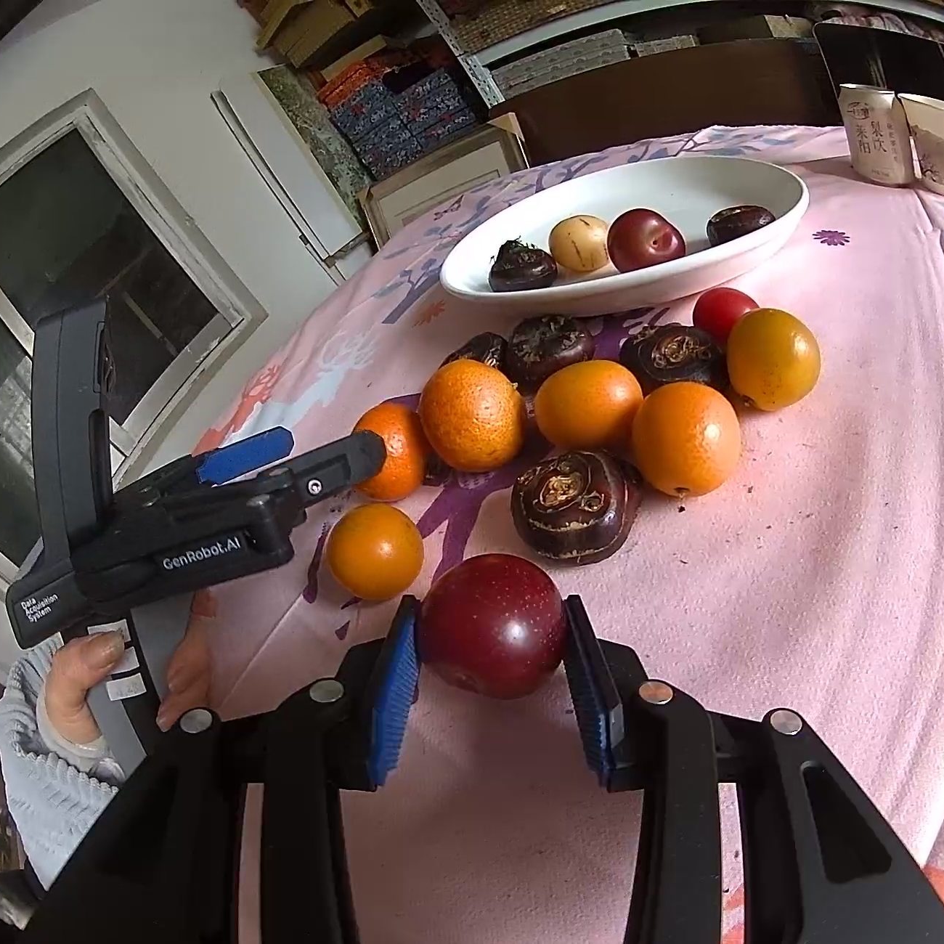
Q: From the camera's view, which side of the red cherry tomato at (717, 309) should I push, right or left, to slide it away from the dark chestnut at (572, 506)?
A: left
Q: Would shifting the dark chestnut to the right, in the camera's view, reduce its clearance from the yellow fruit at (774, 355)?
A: yes
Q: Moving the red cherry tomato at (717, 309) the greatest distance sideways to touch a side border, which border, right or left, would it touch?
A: left
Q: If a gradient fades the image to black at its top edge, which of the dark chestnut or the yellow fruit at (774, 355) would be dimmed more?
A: the yellow fruit
